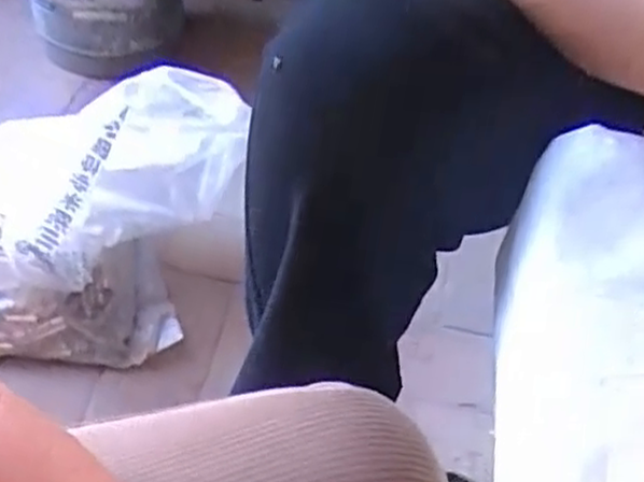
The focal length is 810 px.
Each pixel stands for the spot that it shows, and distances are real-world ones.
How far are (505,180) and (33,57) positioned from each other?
89.8cm

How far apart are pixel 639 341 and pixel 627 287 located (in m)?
0.04

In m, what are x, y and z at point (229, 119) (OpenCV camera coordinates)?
(-0.101, -0.128, 0.910)

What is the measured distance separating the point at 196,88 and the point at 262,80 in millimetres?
393

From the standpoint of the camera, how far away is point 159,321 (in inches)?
36.71

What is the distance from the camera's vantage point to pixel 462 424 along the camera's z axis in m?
0.90

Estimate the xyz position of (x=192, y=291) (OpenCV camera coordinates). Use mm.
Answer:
(-160, 64, 999)

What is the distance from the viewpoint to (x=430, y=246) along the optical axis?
58.8cm

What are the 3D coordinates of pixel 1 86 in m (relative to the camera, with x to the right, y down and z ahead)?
(-0.457, -0.215, 1.190)

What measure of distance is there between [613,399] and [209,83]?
61.7cm

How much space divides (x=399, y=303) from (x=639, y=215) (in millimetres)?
184

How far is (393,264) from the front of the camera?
0.60 meters

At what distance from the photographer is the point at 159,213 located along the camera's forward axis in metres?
0.96

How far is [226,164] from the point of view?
94.0cm

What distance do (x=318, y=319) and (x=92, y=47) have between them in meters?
0.74

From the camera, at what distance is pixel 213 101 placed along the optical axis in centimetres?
89.9

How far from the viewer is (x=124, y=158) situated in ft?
3.01

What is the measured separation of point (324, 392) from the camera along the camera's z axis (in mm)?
357
